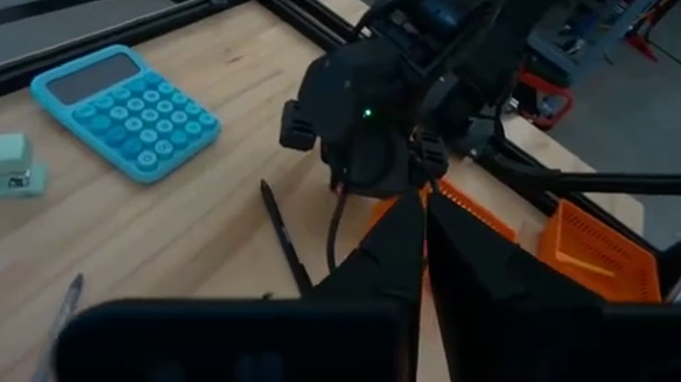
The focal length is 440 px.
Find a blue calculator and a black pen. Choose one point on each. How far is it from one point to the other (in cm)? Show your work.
Blue calculator: at (107, 96), depth ≈ 44.9 cm
Black pen: at (298, 270), depth ≈ 43.2 cm
Difference across the image ≈ 26.4 cm
Depth difference = 44.9 - 43.2 = 1.7 cm
Total distance = sqrt(difference across the image^2 + depth difference^2) = sqrt(26.4^2 + 1.7^2) = 26.5 cm
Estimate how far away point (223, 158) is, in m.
0.485
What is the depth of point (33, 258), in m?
0.351
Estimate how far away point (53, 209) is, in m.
0.380
